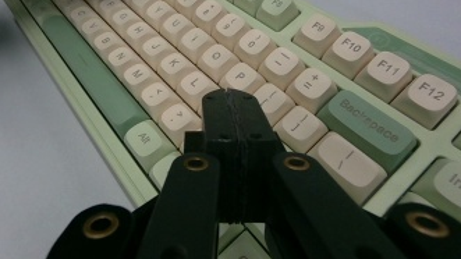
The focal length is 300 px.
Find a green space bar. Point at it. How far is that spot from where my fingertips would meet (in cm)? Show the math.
Where the fingertips would meet: pixel (223, 112), depth ≈ 11.2 cm
Green space bar: pixel (121, 110), depth ≈ 15.7 cm
Forward = object depth − fingertip depth = 15.7 − 11.2 = 4.5 cm
Right of the fingertips ≈ -4.9 cm
Down from the fingertips ≈ 0.2 cm
Total distance = √(forward² + right² + down²) = √(4.5² + (-4.9)² + 0.2²) = 6.7 cm
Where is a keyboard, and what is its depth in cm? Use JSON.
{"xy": [373, 105], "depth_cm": 13.4}
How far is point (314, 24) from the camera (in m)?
0.15
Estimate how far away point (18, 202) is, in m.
0.17
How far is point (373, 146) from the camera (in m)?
0.12
